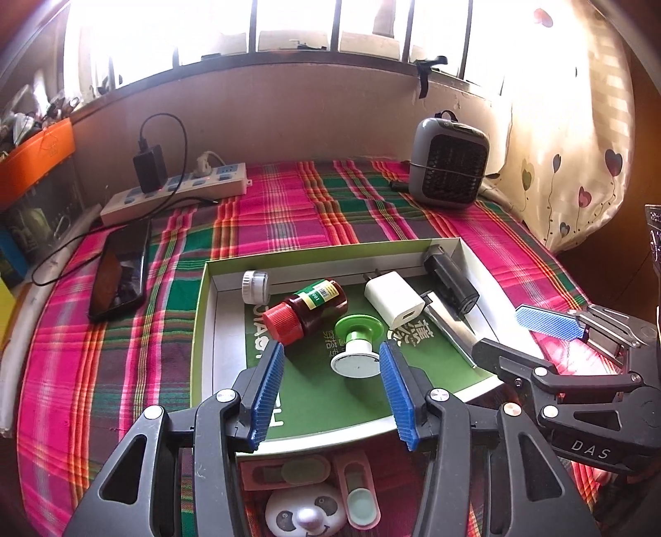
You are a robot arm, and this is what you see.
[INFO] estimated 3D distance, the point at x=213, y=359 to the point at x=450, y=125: 37.4 cm
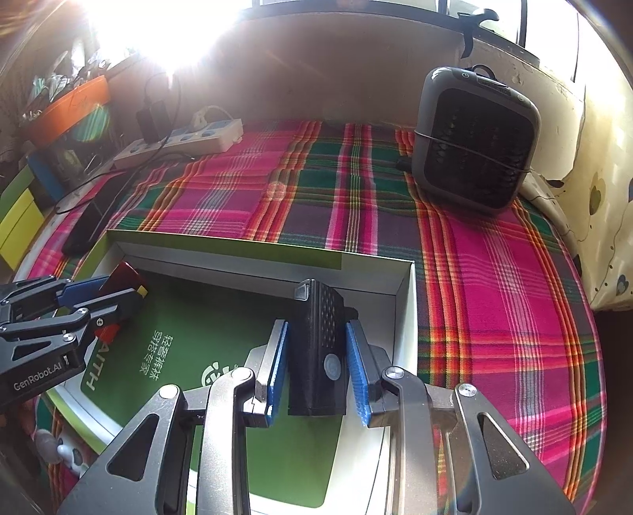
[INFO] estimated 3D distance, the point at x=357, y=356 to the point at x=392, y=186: 19.0 cm
